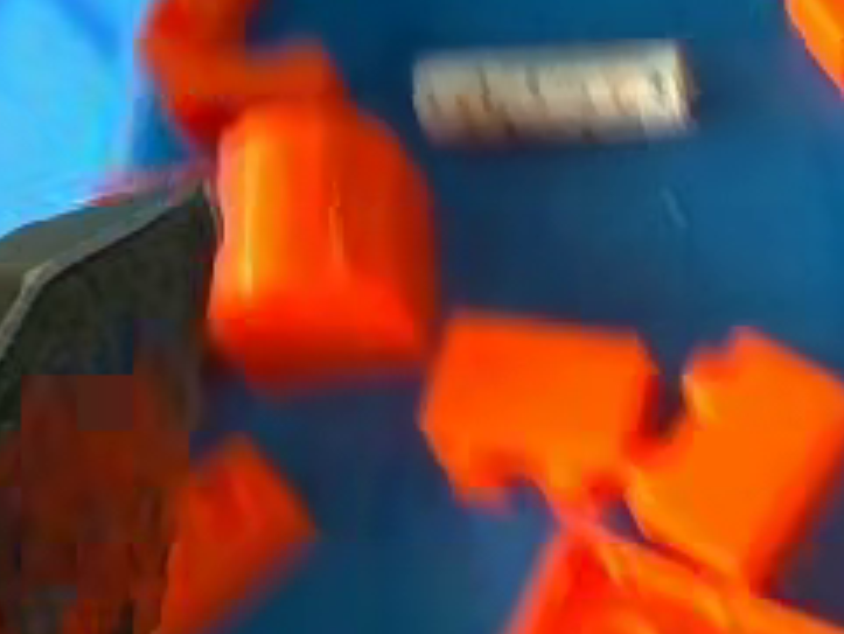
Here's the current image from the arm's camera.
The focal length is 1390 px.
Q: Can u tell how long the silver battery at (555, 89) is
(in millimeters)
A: That's around 47 mm.
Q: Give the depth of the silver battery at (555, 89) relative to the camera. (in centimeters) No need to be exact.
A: Its depth is about 23 cm.
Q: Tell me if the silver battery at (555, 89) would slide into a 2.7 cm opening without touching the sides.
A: yes
